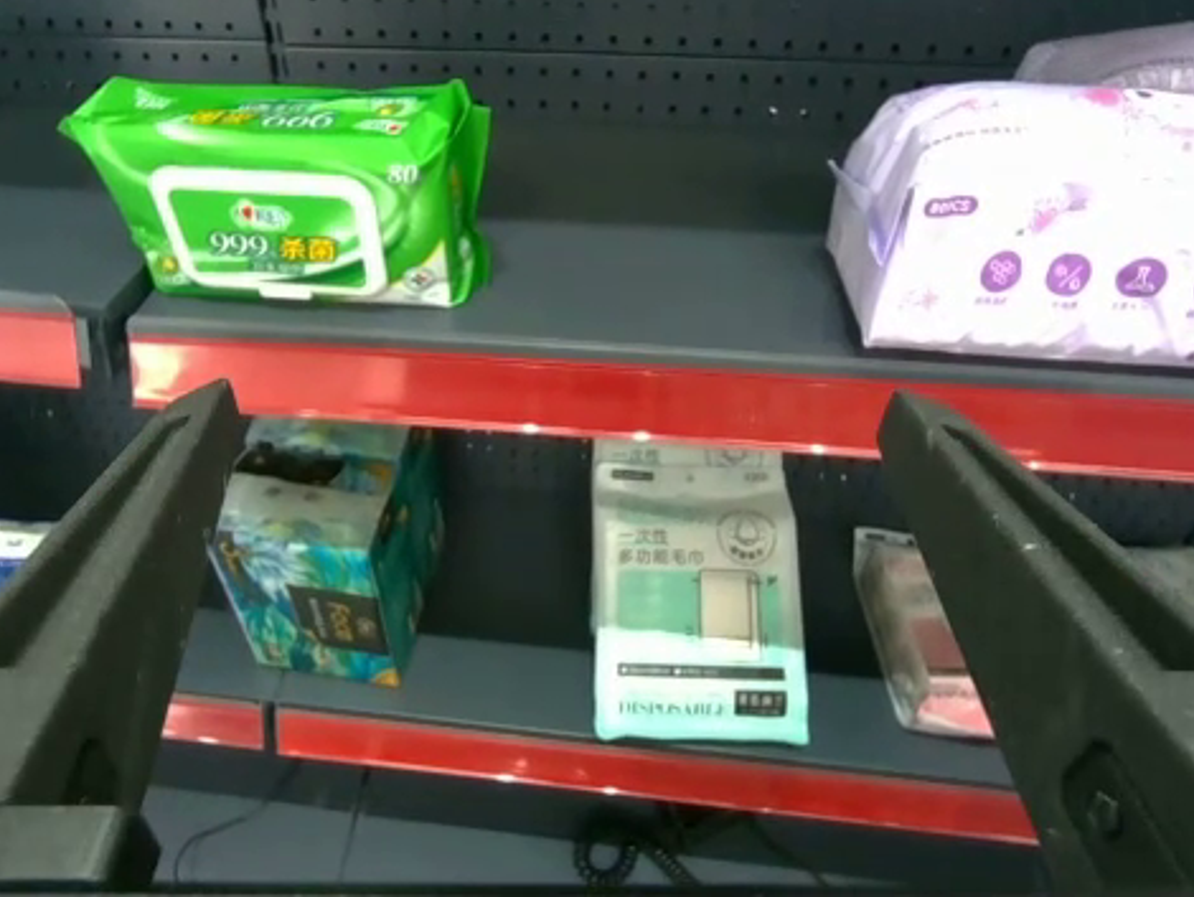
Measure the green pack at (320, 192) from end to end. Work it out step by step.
True span ≈ 18.3 cm
Edges: (109, 191), (478, 194)
Span in the image = √((478 - 109)² + (194 - 191)²) = 369 px
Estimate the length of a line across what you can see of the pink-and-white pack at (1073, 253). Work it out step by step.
True span ≈ 12.3 cm
Edges: (1067, 358), (1083, 87)
Span in the image = √((1083 - 1067)² + (358 - 87)²) = 271 px
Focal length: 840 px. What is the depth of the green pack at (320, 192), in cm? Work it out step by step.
Distance from the camera = focal length · true span / span in the image = 840 · 18.3 / 369 = 41.7 cm
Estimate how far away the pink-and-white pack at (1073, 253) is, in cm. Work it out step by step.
Distance from the camera = focal length · true span / span in the image = 840 · 12.3 / 271 = 38.1 cm
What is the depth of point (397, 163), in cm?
38.7
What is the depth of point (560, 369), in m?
0.420
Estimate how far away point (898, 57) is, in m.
0.578
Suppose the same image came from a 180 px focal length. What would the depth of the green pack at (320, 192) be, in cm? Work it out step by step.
Distance from the camera = focal length · true span / span in the image = 180 · 18.3 / 369 = 8.9 cm
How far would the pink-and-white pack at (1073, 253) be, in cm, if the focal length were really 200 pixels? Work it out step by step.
Distance from the camera = focal length · true span / span in the image = 200 · 12.3 / 271 = 9.1 cm
